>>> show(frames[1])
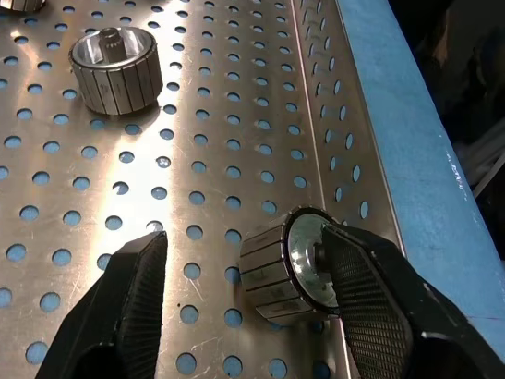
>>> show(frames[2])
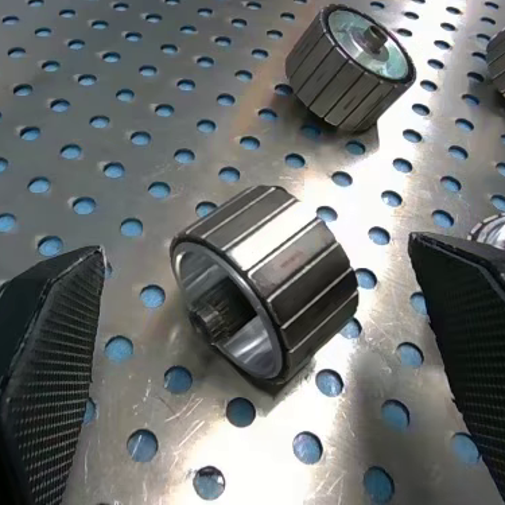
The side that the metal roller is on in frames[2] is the right.
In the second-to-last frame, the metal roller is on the left.
